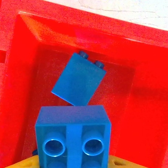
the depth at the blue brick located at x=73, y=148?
I'd say 7.2 centimeters.
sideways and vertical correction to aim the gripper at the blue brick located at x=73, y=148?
Jog 0.0 centimeters to the left and 2.3 centimeters up.
